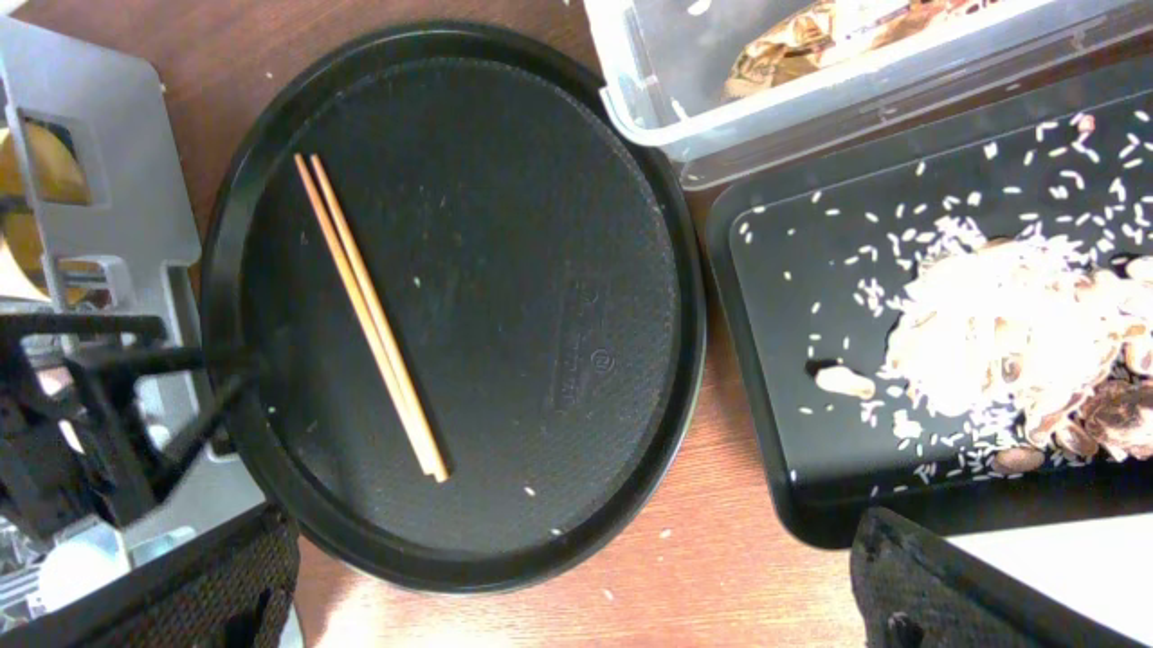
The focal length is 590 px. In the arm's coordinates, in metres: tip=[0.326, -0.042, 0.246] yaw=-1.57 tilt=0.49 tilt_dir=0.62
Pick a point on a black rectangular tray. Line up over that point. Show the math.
Black rectangular tray: pixel (835, 459)
Where the gripper would land: (701, 372)
Offset right in the image ≈ 0.070 m
Offset up in the image ≈ -0.047 m
Image right, in the arm's axes = (cos(yaw), sin(yaw)) = (cos(-1.57), sin(-1.57)) = (0.001, -1.000)
Image up, in the arm's axes = (-sin(yaw), cos(yaw)) = (1.000, 0.001)
Move = offset right * image right + offset up * image up = 0.070 * (0.001, -1.000) + (-0.047) * (1.000, 0.001) = (-0.047, -0.070) m
Goal = tip + move = (0.326, -0.042) + (-0.047, -0.070) = (0.279, -0.112) m
Distance to move = sqrt((-0.047)^2 + (-0.070)^2) = 0.084 m
Lined up already (within 0.02 m)? 0.084 >= 0.02, so no
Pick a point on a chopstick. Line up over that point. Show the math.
Chopstick: pixel (346, 254)
Where the gripper would land: (701, 372)
Offset right in the image ≈ -0.242 m
Offset up in the image ≈ 0.070 m
Image right, in the arm's axes = (cos(yaw), sin(yaw)) = (cos(-1.57), sin(-1.57)) = (0.001, -1.000)
Image up, in the arm's axes = (-sin(yaw), cos(yaw)) = (1.000, 0.001)
Move = offset right * image right + offset up * image up = -0.242 * (0.001, -1.000) + 0.070 * (1.000, 0.001) = (0.070, 0.242) m
Goal = tip + move = (0.326, -0.042) + (0.070, 0.242) = (0.396, 0.200) m
Distance to move = sqrt(0.070^2 + 0.242^2) = 0.252 m
Lined up already (within 0.02 m)? 0.252 >= 0.02, so no
